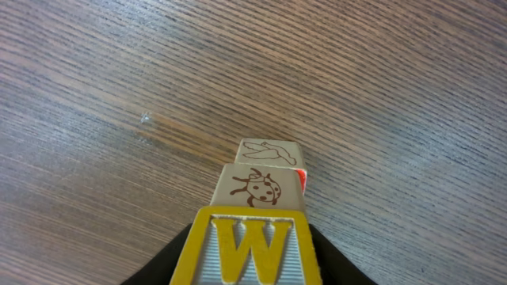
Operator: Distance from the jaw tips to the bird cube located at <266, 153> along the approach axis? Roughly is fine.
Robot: ~1 in
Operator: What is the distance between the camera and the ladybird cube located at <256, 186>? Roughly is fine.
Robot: ~3 in
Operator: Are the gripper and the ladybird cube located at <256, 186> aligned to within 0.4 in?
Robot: nope
